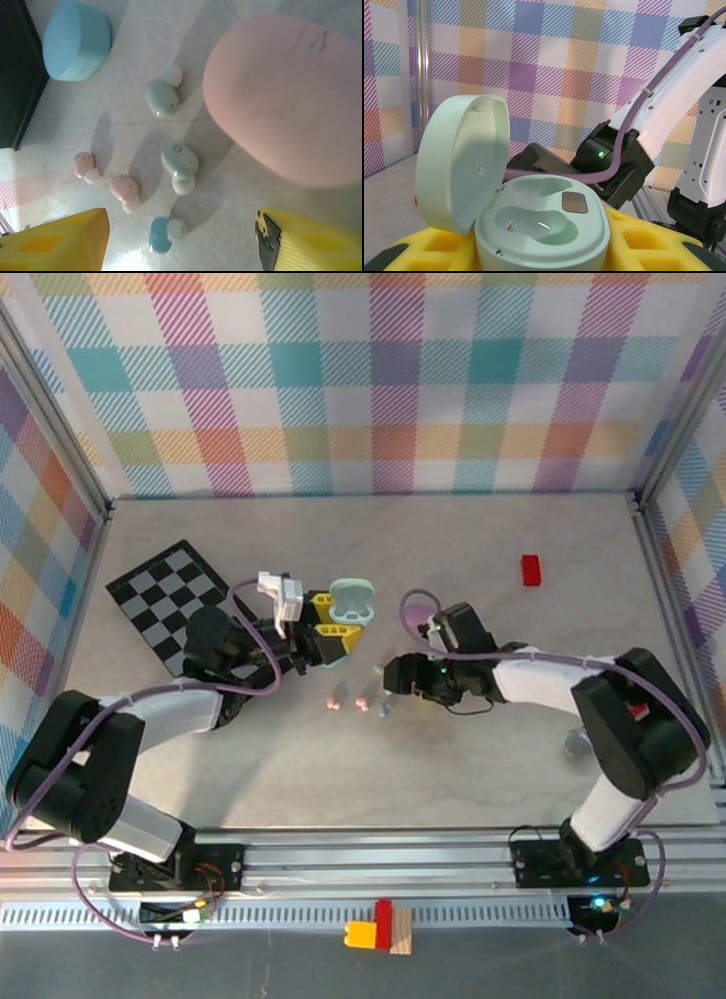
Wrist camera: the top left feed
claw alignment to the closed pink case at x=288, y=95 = 30 millimetres to the right / 55 millimetres up
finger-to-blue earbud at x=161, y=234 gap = 42 millimetres
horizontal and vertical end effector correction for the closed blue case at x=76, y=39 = 63 millimetres to the left / 66 millimetres up
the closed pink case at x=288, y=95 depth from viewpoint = 63 millimetres
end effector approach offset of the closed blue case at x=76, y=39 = 77 millimetres
